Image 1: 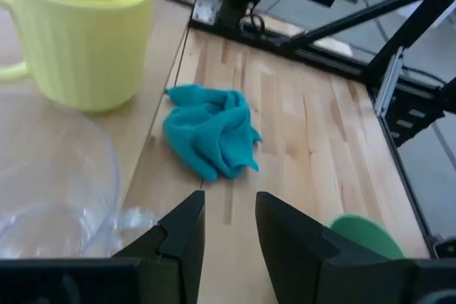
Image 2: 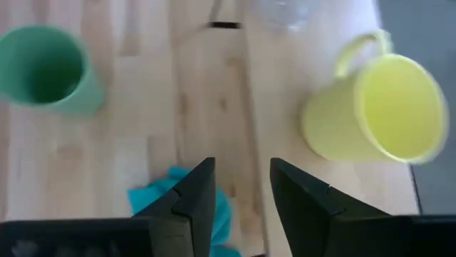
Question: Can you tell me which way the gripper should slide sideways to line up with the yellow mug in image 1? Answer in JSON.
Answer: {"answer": "left"}

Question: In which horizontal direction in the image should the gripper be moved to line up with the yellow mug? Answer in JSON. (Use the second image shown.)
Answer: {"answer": "right"}

